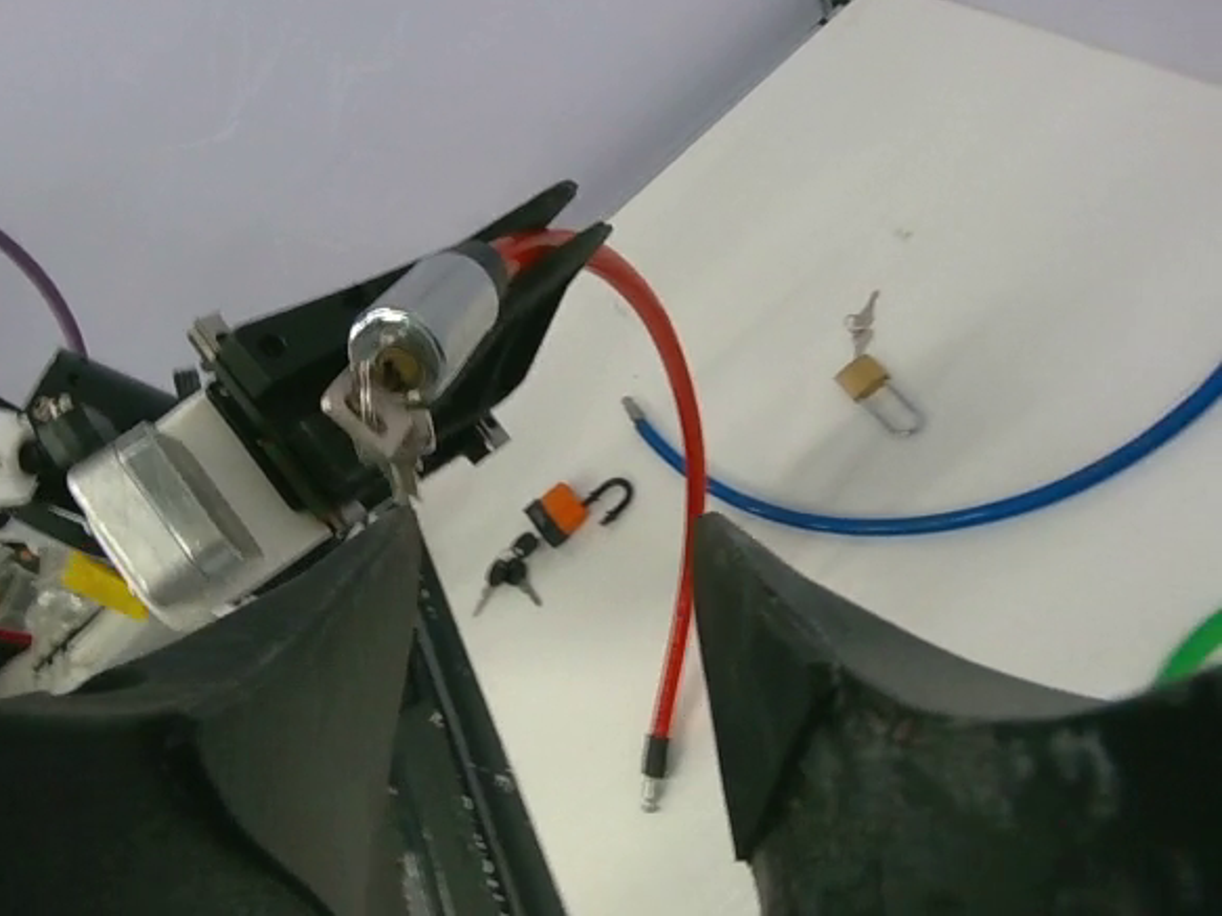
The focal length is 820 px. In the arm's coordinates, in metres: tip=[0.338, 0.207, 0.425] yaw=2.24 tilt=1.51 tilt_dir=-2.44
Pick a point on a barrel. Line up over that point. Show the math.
Barrel: pixel (428, 319)
Going straight down, the gripper lands at: (988, 843)
Error right in the picture ~ -0.025 m
Error up in the picture ~ 0.053 m
Picture right, in the arm's axes = (cos(yaw), sin(yaw)) = (cos(2.24), sin(2.24)) = (-0.620, 0.784)
Picture up, in the arm's axes = (-sin(yaw), cos(yaw)) = (-0.784, -0.620)
Move = error right * picture right + error up * picture up = -0.025 * (-0.620, 0.784) + 0.053 * (-0.784, -0.620) = (-0.026, -0.052) m
New position = tip + move = (0.338, 0.207) + (-0.026, -0.052) = (0.312, 0.155) m
Distance to move = sqrt((-0.026)**2 + (-0.052)**2) = 0.058 m
Lined up already (within 0.02 m)? 0.058 >= 0.02, so no
